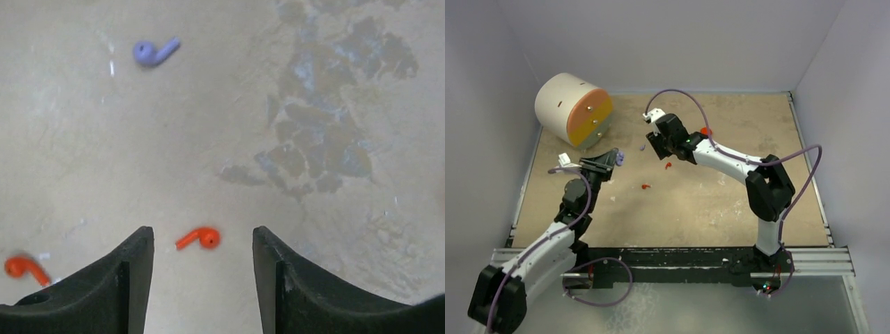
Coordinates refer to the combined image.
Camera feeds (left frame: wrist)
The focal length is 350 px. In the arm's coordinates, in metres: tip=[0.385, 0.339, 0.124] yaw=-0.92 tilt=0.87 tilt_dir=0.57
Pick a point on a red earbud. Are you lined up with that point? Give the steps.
Red earbud: pixel (201, 236)
Where the gripper would land if lowered straight down: (189, 214)
Gap right in the picture: about 0.008 m
Gap up in the picture: about -0.015 m
Picture right, in the arm's axes = (cos(yaw), sin(yaw)) = (cos(-0.92), sin(-0.92)) = (0.606, -0.796)
Picture up, in the arm's axes = (-sin(yaw), cos(yaw)) = (0.796, 0.606)
Move = gap right * picture right + gap up * picture up = 0.008 * (0.606, -0.796) + (-0.015) * (0.796, 0.606) = (-0.007, -0.015) m
New position = tip + move = (0.385, 0.339) + (-0.007, -0.015) = (0.378, 0.324) m
Distance to move = sqrt((-0.007)^2 + (-0.015)^2) = 0.017 m
Lined up (within 0.02 m)? 0.017 < 0.02, so yes
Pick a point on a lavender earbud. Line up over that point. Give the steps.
Lavender earbud: pixel (152, 52)
Where the gripper would land if lowered straight down: (189, 214)
Gap right in the picture: about -0.025 m
Gap up in the picture: about 0.111 m
Picture right, in the arm's axes = (cos(yaw), sin(yaw)) = (cos(-0.92), sin(-0.92)) = (0.606, -0.796)
Picture up, in the arm's axes = (-sin(yaw), cos(yaw)) = (0.796, 0.606)
Move = gap right * picture right + gap up * picture up = -0.025 * (0.606, -0.796) + 0.111 * (0.796, 0.606) = (0.073, 0.087) m
New position = tip + move = (0.385, 0.339) + (0.073, 0.087) = (0.458, 0.426) m
Distance to move = sqrt(0.073^2 + 0.087^2) = 0.114 m
Already lined up (within 0.02 m)? 0.114 >= 0.02, so no
